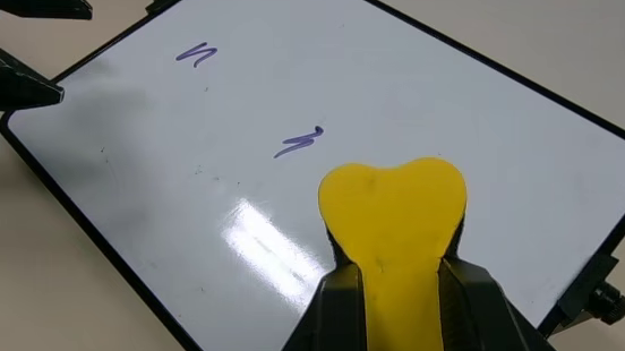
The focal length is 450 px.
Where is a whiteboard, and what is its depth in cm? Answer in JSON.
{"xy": [162, 140], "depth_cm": 22.4}
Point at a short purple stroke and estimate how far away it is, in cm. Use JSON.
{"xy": [302, 140], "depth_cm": 22.0}
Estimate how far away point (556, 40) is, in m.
0.329
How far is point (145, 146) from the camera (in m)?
0.223
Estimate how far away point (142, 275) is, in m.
0.191
